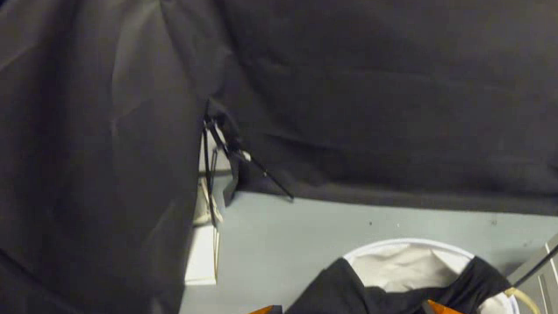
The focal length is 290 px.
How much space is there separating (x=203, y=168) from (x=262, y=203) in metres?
0.300

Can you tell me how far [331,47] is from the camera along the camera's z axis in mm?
771

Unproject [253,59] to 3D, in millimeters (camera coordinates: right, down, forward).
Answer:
(-94, -350, 845)

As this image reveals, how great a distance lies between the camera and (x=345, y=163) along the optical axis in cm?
110.4

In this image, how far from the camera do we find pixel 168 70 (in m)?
0.761

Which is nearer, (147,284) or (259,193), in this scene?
(147,284)

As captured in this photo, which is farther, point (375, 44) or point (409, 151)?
point (409, 151)

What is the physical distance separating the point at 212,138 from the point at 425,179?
0.865m

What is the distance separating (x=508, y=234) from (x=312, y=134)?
3.253 ft

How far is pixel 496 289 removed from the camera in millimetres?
357

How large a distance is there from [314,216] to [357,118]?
469 mm

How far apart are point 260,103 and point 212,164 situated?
0.323 metres

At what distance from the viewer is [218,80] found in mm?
866

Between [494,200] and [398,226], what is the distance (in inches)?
18.61

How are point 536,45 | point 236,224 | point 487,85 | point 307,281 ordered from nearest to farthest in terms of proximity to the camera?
point 536,45 < point 487,85 < point 307,281 < point 236,224

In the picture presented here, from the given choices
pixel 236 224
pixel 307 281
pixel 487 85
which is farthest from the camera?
pixel 236 224

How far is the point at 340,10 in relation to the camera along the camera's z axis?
677 mm

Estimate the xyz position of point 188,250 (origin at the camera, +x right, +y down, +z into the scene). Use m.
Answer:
(-0.364, 0.382, 0.980)

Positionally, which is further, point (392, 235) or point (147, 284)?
point (392, 235)

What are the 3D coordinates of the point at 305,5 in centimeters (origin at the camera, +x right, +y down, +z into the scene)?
(4.3, -48.3, 68.4)

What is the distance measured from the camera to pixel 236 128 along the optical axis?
3.319ft

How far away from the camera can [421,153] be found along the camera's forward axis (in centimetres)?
97.1

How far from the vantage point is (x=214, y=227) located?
107.7 centimetres
